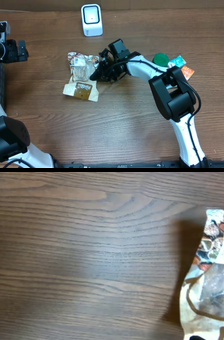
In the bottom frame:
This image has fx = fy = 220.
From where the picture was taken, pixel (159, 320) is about 0.338 m away.
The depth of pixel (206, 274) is 0.318 m.
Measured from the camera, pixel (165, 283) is 0.337 m away.
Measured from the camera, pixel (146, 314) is 0.334 m away.
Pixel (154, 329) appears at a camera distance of 0.338 m.
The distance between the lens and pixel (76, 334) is 0.314 m.
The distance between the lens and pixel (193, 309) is 0.316 m.
